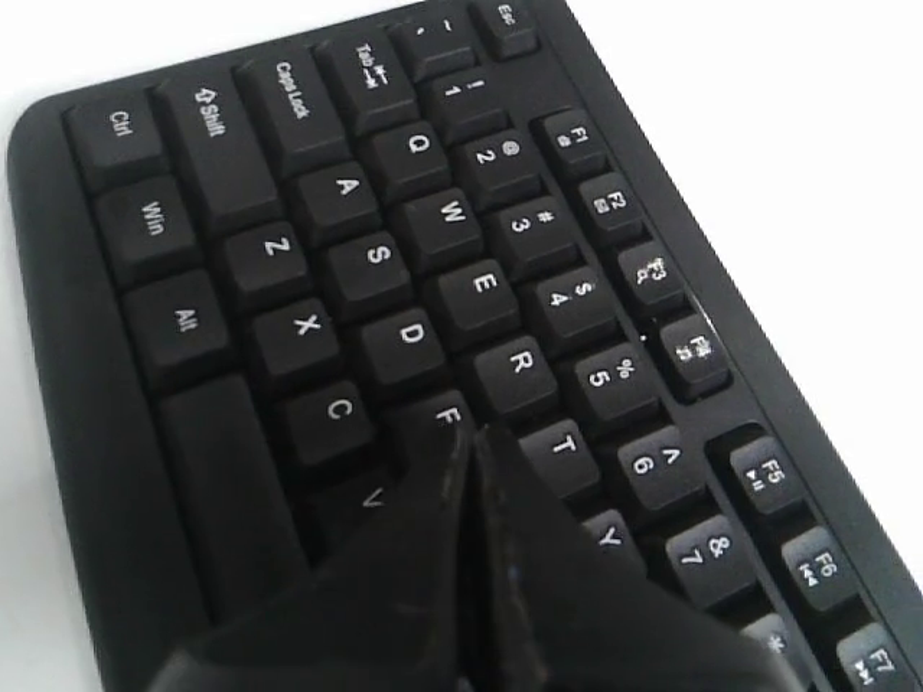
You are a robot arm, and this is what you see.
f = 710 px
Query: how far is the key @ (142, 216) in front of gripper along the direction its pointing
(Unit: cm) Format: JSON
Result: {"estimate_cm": 4.5}
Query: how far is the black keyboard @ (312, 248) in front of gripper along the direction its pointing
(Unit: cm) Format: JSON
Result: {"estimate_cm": 4.6}
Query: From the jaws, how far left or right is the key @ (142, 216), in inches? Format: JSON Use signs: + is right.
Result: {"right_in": -2.6}
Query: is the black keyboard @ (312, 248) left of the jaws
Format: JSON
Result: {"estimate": true}
